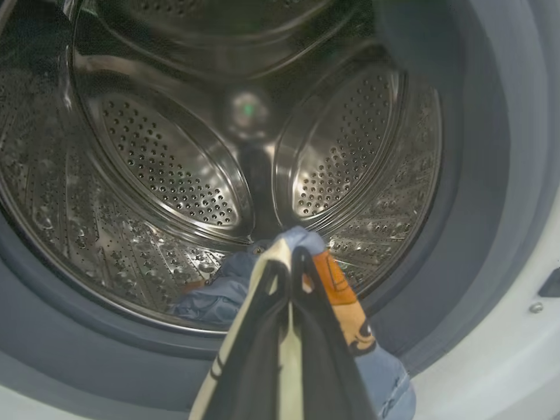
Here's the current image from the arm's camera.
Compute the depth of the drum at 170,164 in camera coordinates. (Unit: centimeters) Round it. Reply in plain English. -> The distance from the camera to the drum at 170,164 is 50 centimeters.
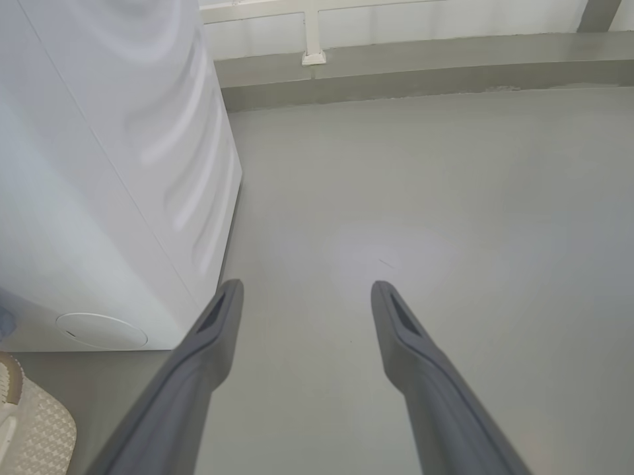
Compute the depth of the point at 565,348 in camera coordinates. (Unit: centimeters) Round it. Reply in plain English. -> The distance from the camera to the point at 565,348 is 42 centimeters.
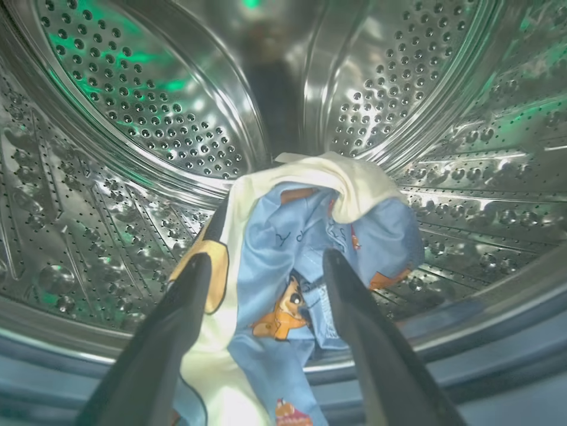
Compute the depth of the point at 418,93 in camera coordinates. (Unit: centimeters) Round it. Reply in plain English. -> The distance from the camera to the point at 418,93 is 35 centimeters.
